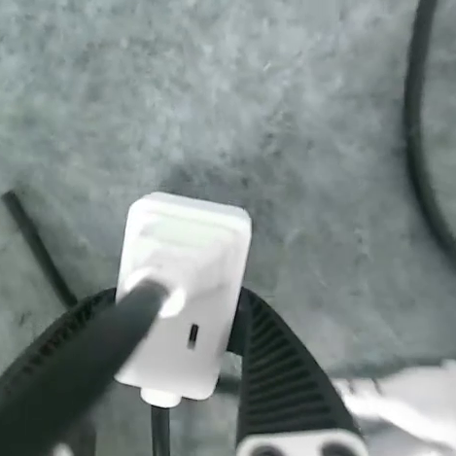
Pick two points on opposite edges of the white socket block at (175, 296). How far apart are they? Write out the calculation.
Real span ≈ 5.6 cm
Endpoints: (155, 404), (194, 200)
Span in pixels = sqrt((194 - 155)^2 + (404 - 200)^2) = 208 px
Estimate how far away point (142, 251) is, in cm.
10.4
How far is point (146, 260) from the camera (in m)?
0.104
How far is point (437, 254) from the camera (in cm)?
12.7
